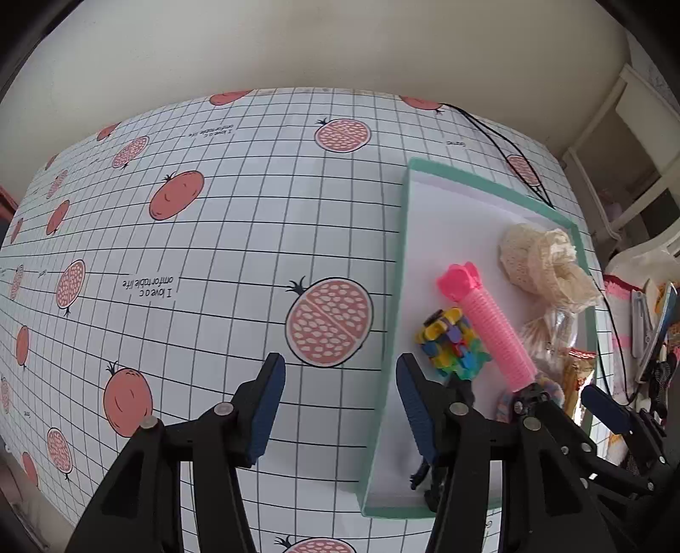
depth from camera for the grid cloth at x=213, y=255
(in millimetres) About 212 mm from the camera.
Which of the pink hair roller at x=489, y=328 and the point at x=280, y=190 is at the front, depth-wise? The pink hair roller at x=489, y=328, it seems.
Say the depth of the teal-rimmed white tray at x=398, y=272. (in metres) It's 0.201 m away.
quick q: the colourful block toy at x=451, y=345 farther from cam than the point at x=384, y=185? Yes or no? no
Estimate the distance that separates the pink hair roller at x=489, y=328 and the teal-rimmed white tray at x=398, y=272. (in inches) They're about 3.3 in apart.
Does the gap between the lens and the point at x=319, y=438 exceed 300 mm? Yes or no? no
